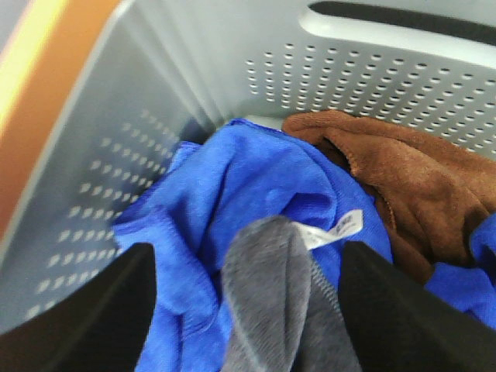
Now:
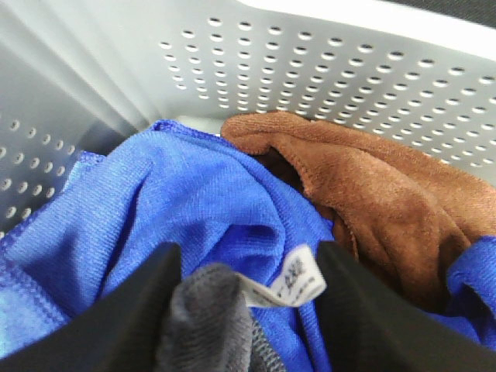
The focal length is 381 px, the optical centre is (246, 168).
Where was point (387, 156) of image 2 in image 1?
[421, 146]
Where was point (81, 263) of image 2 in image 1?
[192, 216]
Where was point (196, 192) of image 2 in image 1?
[270, 168]
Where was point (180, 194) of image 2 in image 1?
[257, 171]
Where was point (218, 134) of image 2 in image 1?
[280, 129]
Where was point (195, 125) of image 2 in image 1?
[261, 122]
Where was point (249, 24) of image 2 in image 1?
[313, 46]
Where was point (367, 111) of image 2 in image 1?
[403, 109]
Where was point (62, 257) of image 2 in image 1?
[180, 211]
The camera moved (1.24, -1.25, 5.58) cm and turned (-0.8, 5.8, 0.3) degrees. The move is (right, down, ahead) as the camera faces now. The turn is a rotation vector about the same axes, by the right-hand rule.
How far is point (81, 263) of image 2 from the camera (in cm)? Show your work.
Same point in image 1: (192, 216)
Lens distortion: small
Corrected for the turn = (192, 216) rotated by (0.8, -5.8, -0.3) degrees = (152, 212)
Disparity in x = 152 − 81 = 71 px
Pixels from centre = 152 − 246 = -94 px
Depth = (focal length × move right − pixels from centre × move ahead) ÷ disparity = (381 × 1.24 − (-94) × 5.58) ÷ 71 = (472.44 − (-524.52)) ÷ 71 = 996.96 ÷ 71 = 14.0 cm
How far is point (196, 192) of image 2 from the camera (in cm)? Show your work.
Same point in image 1: (270, 168)
Lens distortion: small
Corrected for the turn = (270, 168) rotated by (0.8, -5.8, -0.3) degrees = (231, 163)
Disparity in x = 231 − 196 = 35 px
Pixels from centre = 231 − 246 = -15 px
Depth = (focal length × move right − pixels from centre × move ahead) ÷ disparity = (381 × 1.24 − (-15) × 5.58) ÷ 35 = (472.44 − (-83.7)) ÷ 35 = 556.14 ÷ 35 = 15.9 cm
